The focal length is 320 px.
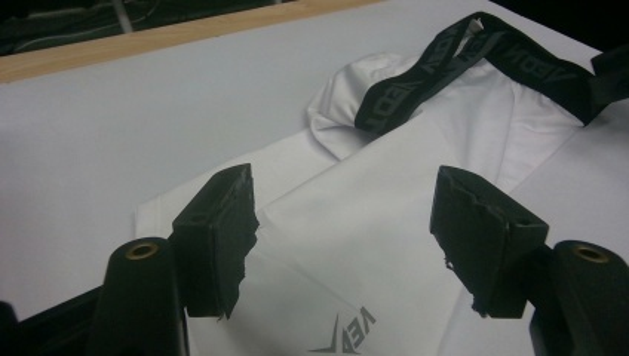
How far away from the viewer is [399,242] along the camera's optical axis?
20.5 cm

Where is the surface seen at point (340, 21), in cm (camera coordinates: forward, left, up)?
(41.0, -3.3, 20.1)

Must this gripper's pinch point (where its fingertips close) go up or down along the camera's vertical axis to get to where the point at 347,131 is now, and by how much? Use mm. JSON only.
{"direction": "up", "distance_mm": 47}

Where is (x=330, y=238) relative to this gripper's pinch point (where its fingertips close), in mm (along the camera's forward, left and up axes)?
(91, 0, -30)

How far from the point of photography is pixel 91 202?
0.21 metres

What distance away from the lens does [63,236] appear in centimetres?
19.4

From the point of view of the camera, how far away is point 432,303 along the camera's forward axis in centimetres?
18.1

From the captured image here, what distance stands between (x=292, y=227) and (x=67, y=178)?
0.532 feet

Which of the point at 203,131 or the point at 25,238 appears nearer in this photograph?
the point at 25,238

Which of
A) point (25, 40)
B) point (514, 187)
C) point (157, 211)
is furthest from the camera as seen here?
point (25, 40)

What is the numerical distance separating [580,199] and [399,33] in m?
0.27

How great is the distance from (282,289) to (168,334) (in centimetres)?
13.8

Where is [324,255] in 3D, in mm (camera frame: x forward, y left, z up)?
(196, -6, -47)

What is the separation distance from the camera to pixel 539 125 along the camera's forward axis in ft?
0.96

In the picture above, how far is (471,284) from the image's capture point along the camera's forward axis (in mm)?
79

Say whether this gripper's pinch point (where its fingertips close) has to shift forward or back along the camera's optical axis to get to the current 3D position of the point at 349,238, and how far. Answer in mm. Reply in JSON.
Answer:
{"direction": "forward", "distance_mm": 91}

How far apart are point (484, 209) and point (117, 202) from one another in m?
0.22

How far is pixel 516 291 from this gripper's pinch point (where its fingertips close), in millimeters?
58

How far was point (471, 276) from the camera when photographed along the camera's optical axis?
79mm

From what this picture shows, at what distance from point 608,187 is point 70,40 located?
197.0 centimetres

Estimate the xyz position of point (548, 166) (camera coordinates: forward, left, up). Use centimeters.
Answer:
(25.8, -18.8, 0.9)

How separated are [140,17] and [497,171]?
6.345ft

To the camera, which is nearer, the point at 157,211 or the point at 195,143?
the point at 157,211

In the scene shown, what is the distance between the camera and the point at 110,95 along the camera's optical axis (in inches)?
11.28

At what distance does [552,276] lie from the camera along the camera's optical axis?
6.2cm

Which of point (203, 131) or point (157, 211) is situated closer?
point (157, 211)

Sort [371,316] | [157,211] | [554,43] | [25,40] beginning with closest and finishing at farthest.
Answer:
[371,316] < [157,211] < [554,43] < [25,40]
